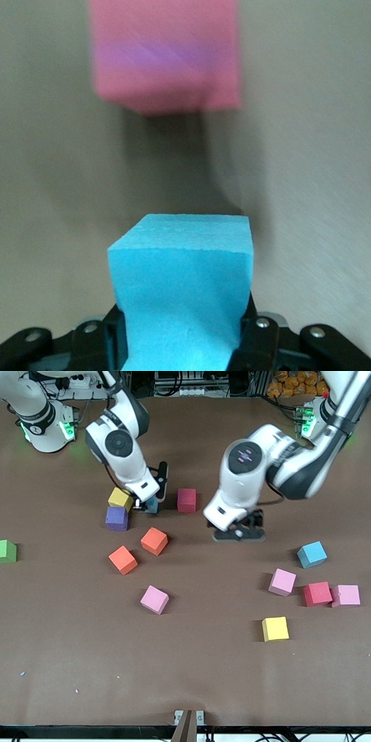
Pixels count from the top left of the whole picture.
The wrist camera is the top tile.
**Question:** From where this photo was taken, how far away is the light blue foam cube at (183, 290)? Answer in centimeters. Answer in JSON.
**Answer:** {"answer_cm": 11.7}

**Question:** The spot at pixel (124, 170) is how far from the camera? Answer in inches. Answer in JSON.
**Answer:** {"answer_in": 7.5}

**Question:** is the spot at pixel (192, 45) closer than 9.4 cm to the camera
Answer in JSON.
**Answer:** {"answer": false}

